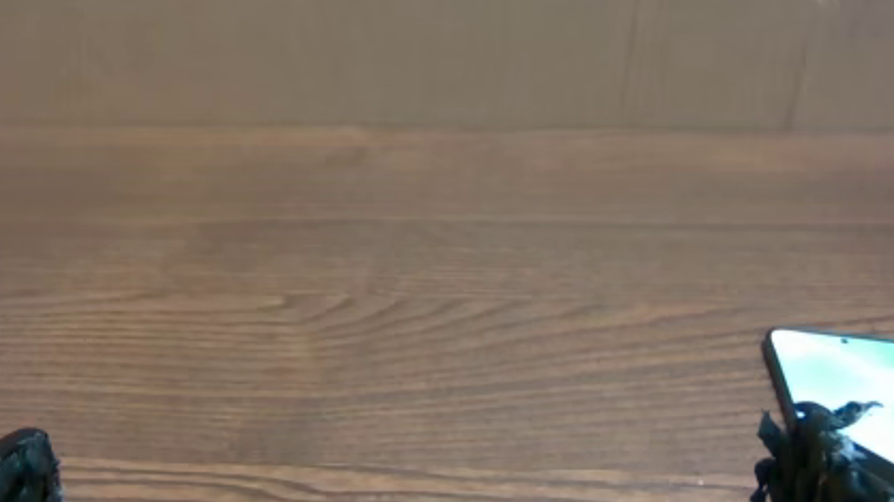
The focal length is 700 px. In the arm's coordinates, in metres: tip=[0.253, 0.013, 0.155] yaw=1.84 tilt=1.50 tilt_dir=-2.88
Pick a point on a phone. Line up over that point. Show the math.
Phone: pixel (835, 370)
Where the gripper would land: below the picture
Error right in the picture ≈ 0.216 m
Error up in the picture ≈ 0.189 m
Picture right, in the arm's axes = (cos(yaw), sin(yaw)) = (cos(1.84), sin(1.84)) = (-0.266, 0.964)
Picture up, in the arm's axes = (-sin(yaw), cos(yaw)) = (-0.964, -0.266)
Move = error right · picture right + error up · picture up = 0.216 · (-0.266, 0.964) + 0.189 · (-0.964, -0.266) = (-0.240, 0.158) m
Target = tip + move = (0.253, 0.013) + (-0.240, 0.158) = (0.013, 0.171) m
Distance to move = √((-0.240)² + 0.158²) = 0.287 m
Already lined up (within 0.02 m)? 0.287 ≥ 0.02, so no
